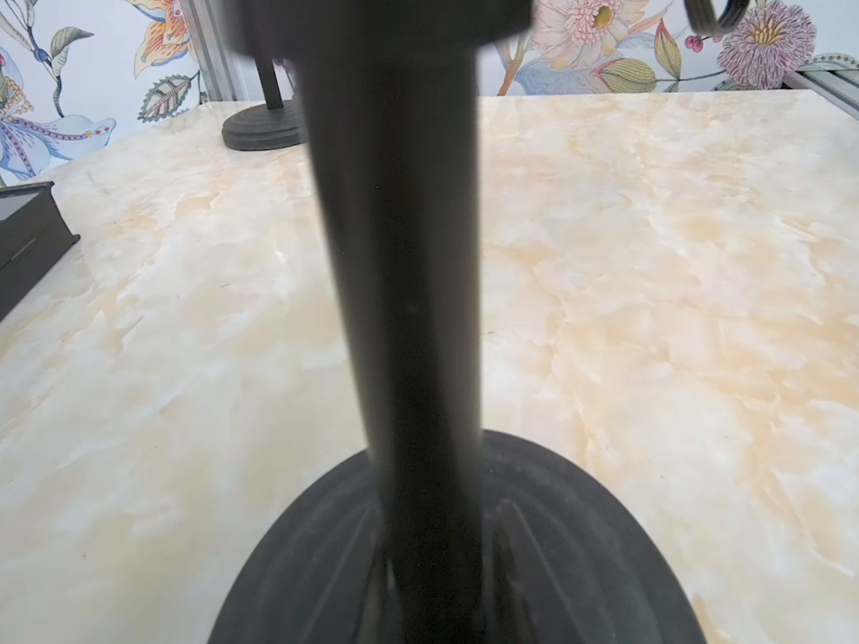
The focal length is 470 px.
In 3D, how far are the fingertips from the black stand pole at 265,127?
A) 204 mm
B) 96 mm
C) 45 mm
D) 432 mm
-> D
